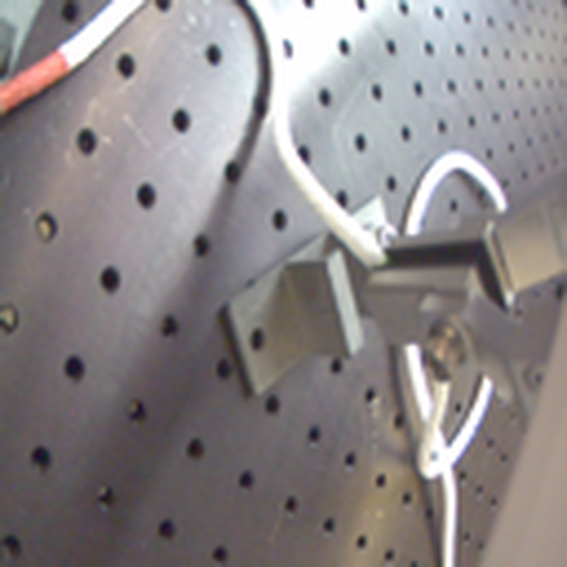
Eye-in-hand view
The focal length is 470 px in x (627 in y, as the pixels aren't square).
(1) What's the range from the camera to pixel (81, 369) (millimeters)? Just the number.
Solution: 150
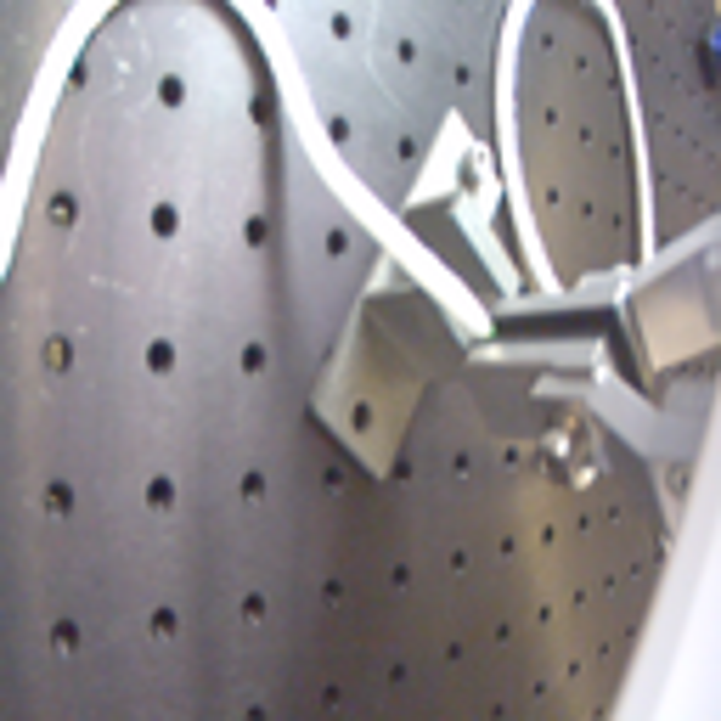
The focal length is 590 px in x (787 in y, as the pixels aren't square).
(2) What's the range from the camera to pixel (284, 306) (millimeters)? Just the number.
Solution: 155
